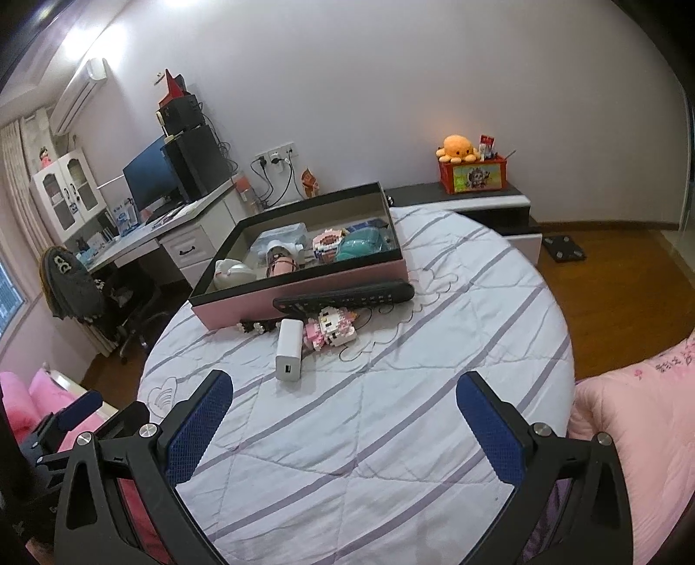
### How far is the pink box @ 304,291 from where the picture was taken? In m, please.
About 0.294 m.

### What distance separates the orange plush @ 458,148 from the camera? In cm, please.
Roughly 99.5 cm from the viewpoint.

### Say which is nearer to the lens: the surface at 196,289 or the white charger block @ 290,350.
I'd say the white charger block @ 290,350.

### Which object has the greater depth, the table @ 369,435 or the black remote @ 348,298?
The black remote, it's more distant.

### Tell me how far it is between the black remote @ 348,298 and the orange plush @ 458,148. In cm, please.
About 112.1 cm, straight-line.

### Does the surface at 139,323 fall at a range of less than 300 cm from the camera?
Yes.

